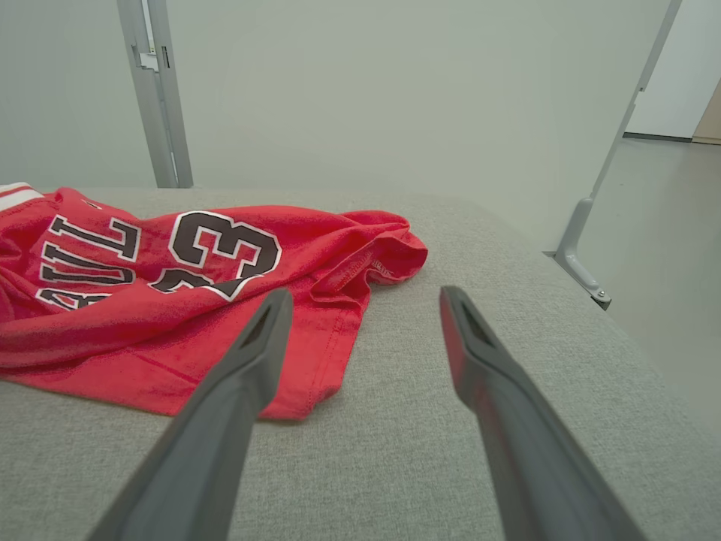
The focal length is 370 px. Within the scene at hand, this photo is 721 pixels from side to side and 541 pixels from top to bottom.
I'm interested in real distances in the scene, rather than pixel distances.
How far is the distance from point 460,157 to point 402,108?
0.591 feet

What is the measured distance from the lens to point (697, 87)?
9.627 ft

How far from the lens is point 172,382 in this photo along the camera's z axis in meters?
0.208

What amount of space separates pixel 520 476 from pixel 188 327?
0.217 meters

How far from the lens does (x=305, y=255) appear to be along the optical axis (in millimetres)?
278

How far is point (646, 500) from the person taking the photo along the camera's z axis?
0.662 feet

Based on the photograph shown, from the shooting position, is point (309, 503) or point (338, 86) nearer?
point (309, 503)

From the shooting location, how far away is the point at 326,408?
0.219 m

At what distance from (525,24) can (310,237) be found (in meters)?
0.713

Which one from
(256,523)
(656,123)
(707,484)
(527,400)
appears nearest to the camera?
(527,400)

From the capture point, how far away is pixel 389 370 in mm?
247

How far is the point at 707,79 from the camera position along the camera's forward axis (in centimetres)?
290.3

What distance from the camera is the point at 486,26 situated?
710 millimetres

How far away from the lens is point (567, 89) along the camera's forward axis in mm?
801

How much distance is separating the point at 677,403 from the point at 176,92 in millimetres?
836

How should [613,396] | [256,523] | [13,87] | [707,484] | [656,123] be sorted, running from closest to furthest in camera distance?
1. [256,523]
2. [707,484]
3. [613,396]
4. [13,87]
5. [656,123]

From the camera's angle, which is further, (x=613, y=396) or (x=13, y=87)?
(x=13, y=87)

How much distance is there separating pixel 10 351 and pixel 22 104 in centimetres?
69.9

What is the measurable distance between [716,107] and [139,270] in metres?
4.378

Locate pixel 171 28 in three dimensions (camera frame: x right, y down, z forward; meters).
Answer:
(-0.333, -0.428, 0.631)

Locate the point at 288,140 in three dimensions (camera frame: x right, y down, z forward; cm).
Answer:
(-15.1, -27.2, 76.8)

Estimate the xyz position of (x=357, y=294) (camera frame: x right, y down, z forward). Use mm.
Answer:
(-2, 19, 291)

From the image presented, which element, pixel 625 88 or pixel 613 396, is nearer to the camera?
pixel 613 396
